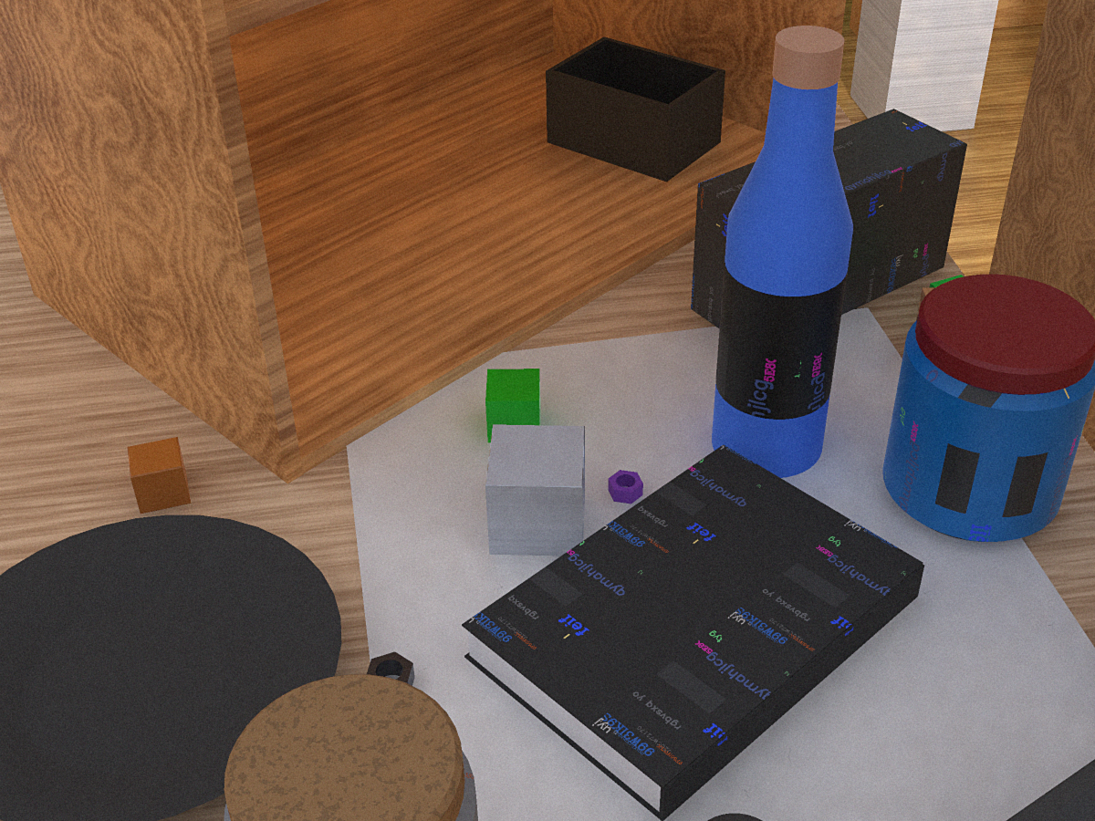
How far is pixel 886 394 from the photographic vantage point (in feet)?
2.542

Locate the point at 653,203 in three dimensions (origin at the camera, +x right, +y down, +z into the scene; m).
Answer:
(0.073, -0.141, 0.932)

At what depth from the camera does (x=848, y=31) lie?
278.2 centimetres

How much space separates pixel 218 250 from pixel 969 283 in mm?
366

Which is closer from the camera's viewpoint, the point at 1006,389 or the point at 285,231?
the point at 1006,389

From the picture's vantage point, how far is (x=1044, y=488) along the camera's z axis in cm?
65.5

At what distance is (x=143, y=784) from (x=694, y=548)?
26.7 cm

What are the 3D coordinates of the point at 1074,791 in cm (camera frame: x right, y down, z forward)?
(17.6, 12.7, 45.4)

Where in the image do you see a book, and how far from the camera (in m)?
(691,624), 0.610 m

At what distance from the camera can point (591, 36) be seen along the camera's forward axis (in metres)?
1.094

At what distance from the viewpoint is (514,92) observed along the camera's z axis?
3.520ft

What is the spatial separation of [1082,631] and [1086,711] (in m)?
0.049

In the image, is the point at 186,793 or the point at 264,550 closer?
the point at 186,793

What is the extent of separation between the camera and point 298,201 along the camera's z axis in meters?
0.943

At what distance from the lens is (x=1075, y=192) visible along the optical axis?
122.5cm

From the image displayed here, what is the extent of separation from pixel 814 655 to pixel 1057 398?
6.48 inches

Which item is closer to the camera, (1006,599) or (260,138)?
(1006,599)

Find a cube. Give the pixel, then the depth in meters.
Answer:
(512, 398), 0.731 meters

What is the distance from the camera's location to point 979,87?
93.63 inches
